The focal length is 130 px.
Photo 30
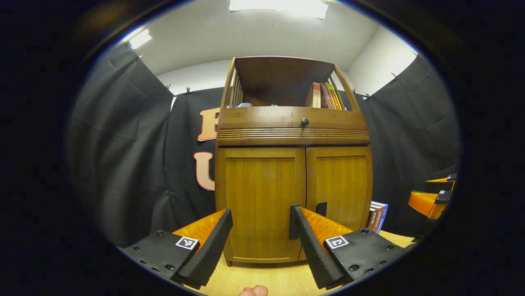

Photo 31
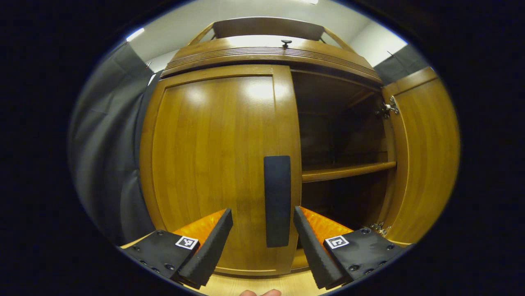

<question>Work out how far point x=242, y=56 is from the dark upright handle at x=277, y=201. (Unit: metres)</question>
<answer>about 0.294 m</answer>
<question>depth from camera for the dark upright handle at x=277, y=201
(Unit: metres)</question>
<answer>about 0.146 m</answer>
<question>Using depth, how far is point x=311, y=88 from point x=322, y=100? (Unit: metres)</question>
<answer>about 0.103 m</answer>
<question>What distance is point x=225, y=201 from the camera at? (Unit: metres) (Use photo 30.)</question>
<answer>about 0.368 m</answer>
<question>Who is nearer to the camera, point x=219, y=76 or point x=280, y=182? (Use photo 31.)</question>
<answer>point x=280, y=182</answer>
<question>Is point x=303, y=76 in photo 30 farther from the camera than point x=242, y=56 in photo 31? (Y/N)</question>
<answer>Y</answer>
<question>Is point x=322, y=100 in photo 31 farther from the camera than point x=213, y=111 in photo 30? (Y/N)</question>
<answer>N</answer>
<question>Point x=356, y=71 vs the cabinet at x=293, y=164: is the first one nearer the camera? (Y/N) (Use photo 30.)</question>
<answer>N</answer>
